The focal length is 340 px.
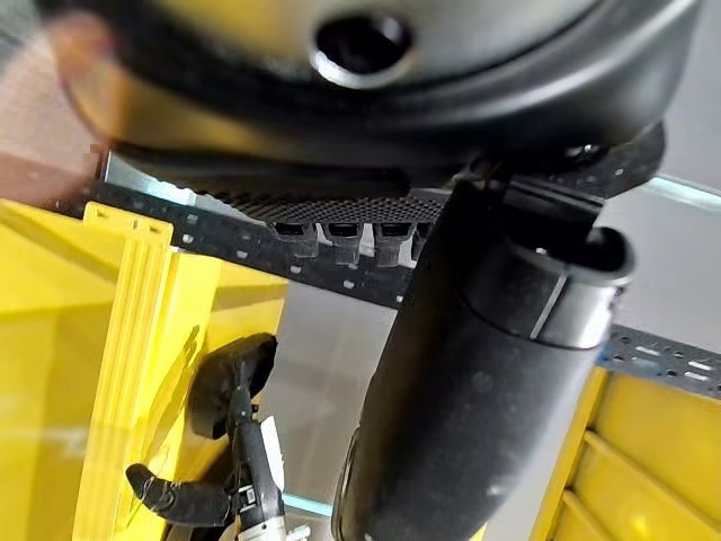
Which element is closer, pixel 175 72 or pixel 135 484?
pixel 175 72

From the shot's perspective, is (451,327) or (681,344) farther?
(681,344)

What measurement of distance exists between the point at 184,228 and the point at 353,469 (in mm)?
348

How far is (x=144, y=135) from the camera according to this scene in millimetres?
53

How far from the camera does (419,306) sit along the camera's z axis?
6.3cm

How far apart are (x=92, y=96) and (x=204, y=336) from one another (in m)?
0.458

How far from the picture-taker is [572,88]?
40 mm

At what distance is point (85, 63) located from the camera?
43 mm

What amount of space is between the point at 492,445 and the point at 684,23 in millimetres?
64

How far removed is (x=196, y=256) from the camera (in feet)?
1.304

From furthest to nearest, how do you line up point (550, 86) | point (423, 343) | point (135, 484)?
point (135, 484) → point (423, 343) → point (550, 86)

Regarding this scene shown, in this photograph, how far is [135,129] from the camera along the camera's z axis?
52 millimetres

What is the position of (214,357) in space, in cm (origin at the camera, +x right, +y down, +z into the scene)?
(-22.0, 9.4, 46.5)

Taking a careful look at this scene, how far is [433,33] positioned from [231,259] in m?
0.364

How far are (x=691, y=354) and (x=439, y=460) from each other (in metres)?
0.453

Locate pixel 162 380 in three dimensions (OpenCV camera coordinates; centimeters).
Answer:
(-24.1, 10.3, 38.6)

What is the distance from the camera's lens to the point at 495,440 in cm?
6.2

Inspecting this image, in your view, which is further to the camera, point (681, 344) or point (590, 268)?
point (681, 344)

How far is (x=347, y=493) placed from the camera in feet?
0.309

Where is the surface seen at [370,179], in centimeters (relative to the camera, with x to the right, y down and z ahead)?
(-0.1, -1.9, 5.8)

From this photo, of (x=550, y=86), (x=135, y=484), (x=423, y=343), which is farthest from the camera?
(x=135, y=484)

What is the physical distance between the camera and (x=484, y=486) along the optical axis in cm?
6.7

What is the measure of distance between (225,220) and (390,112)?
35.7 centimetres
